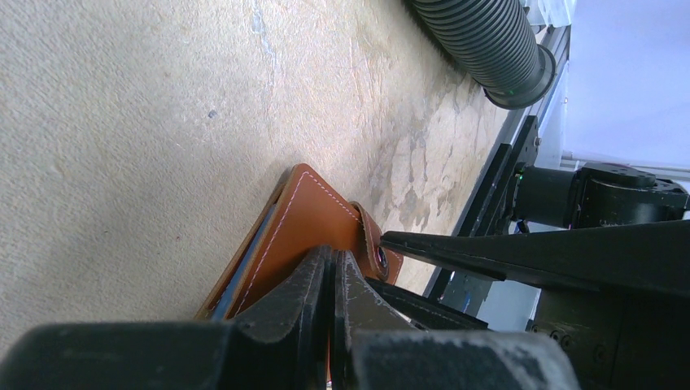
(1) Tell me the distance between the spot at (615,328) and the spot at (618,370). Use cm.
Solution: 1.3 centimetres
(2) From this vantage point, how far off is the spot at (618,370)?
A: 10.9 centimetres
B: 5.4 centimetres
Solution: A
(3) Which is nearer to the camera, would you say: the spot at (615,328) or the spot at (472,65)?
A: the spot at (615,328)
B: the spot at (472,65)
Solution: A
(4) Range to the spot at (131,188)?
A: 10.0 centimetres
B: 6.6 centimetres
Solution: A
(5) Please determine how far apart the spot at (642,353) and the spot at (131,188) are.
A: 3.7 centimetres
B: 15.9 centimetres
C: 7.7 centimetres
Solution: B
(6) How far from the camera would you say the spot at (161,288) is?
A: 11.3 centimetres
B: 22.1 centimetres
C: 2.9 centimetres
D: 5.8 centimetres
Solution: A
